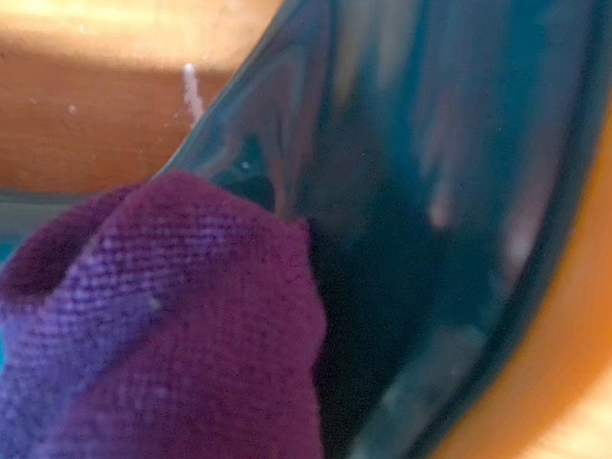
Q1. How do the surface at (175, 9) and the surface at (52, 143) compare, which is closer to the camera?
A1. The surface at (175, 9).

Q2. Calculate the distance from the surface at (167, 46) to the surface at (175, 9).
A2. About 1.4 cm.

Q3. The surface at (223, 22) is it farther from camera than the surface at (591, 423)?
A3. No.

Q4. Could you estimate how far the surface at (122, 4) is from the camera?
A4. About 15.6 cm.

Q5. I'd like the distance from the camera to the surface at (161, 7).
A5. About 15.4 cm.

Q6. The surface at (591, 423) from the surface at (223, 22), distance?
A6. About 19.3 cm.

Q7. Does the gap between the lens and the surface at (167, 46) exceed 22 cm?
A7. No.

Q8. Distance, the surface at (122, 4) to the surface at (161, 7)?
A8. About 1.8 cm.

